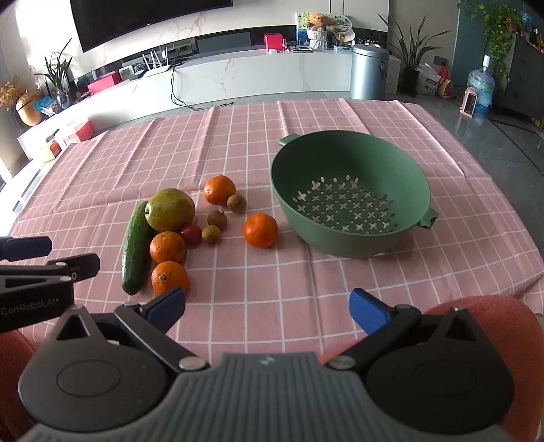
Distance of the long bumpy cucumber near (135, 250) from the lens, in cm? No need to be exact. about 29 centimeters
What's the distance between the green colander near (343, 150) and the pink checked tablecloth near (306, 306), in cm? No need to be exact. about 23 centimeters
Are the camera and the small red fruit near (191, 234) separated by more than 20 centimeters? Return a boolean. true
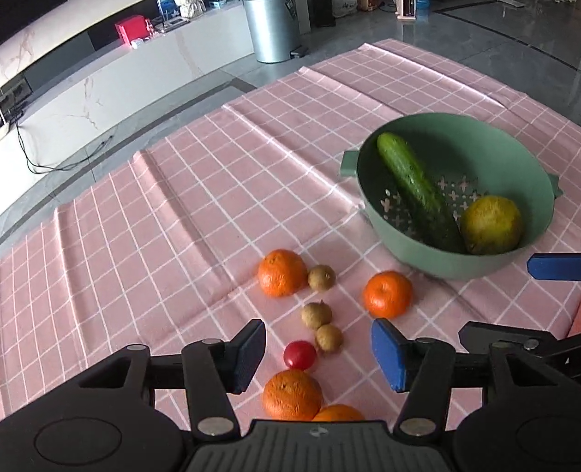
Distance of the dark green cucumber near (418, 190) from the lens, in cm? No need to be exact. about 31 centimeters
What's the distance between the yellow-green fruit near (492, 225) and the small brown fruits near (316, 315), in cm? No need to be exact. about 18 centimeters
Are the camera and the pink tablecloth near (187, 213) separated by more than 20 centimeters? Return a boolean. true
